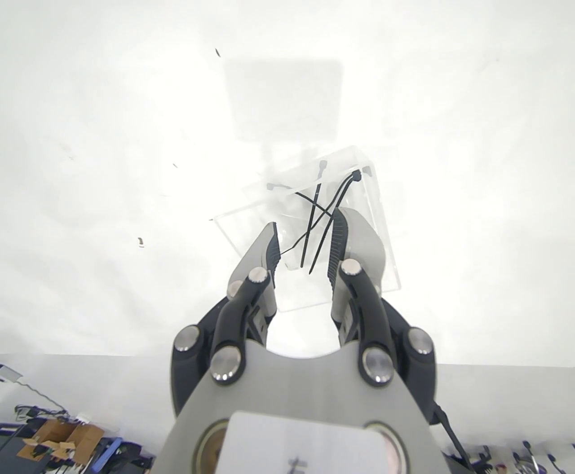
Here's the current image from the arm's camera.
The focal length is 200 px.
(1) The spot at pixel (292, 51): less than 6 cm from camera?
Options: Yes | No
Solution: No
(2) Which is further off, the spot at pixel (341, 187) or the spot at pixel (244, 58)?
Options: the spot at pixel (244, 58) | the spot at pixel (341, 187)
Solution: the spot at pixel (341, 187)
(3) So how far away from us is the spot at pixel (108, 116) in this picture?
Options: 13.0 cm | 5.5 cm | 8.5 cm
Solution: 13.0 cm
(4) Is the spot at pixel (471, 283) nearer to the camera than the spot at pixel (451, 14), or the other way round?
Options: the spot at pixel (471, 283) | the spot at pixel (451, 14)
Solution: the spot at pixel (451, 14)
